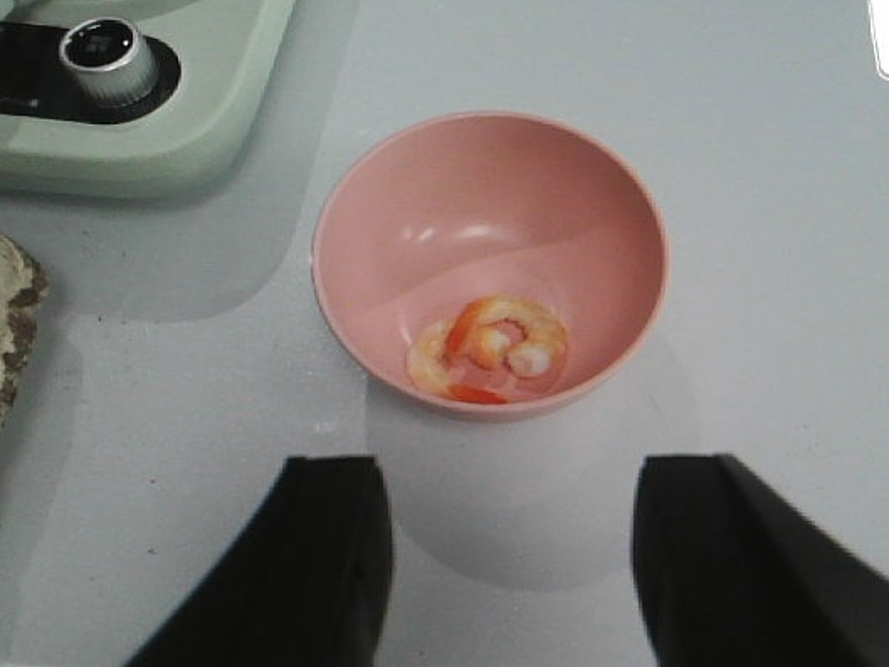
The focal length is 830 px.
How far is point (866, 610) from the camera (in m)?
0.073
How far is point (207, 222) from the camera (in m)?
0.384
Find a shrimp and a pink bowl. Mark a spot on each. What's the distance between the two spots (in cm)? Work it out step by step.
Shrimp: at (543, 343), depth ≈ 33.4 cm
Pink bowl: at (469, 205), depth ≈ 36.0 cm
Gap in the image plane ≈ 6.6 cm
Depth gap = 36.0 − 33.4 = 2.6 cm
Total distance = √(gap in the image plane² + depth gap²) = √(6.6² + 2.6²) = 7.1 cm
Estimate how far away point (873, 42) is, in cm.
45.1
